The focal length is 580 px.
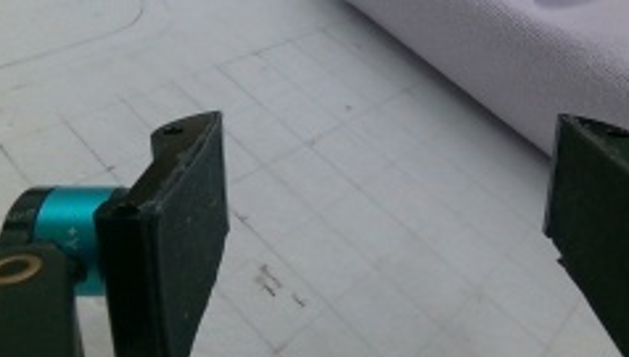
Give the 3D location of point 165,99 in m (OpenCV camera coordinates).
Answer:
(-0.050, -0.027, 0.192)

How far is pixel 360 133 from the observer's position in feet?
0.673

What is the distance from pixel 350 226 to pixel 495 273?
4.6 cm

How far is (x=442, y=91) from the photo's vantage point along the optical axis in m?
0.238

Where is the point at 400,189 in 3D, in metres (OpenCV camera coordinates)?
(0.029, 0.003, 0.191)

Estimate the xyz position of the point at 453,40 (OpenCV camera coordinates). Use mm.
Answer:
(56, -56, 227)

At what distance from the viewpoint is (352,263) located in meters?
0.165

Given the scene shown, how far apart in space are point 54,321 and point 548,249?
0.541ft

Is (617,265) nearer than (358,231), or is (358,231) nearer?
(617,265)

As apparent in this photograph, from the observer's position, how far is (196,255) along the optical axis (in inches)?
3.40

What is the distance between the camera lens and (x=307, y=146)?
7.64 inches

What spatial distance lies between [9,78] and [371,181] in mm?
120

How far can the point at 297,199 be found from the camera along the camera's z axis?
176 mm

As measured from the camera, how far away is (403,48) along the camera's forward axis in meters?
0.254

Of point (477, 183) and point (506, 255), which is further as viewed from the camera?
point (477, 183)

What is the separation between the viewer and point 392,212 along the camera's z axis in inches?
7.18

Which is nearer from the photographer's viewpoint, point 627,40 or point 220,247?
point 220,247

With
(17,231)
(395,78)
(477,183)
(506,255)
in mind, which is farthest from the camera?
(395,78)

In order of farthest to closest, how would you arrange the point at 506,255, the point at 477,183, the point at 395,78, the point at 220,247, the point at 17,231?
the point at 395,78, the point at 477,183, the point at 506,255, the point at 220,247, the point at 17,231

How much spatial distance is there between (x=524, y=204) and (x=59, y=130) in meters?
0.154

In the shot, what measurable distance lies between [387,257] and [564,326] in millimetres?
55

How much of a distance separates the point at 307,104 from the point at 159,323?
14.5 centimetres

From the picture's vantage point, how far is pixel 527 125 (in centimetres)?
22.0
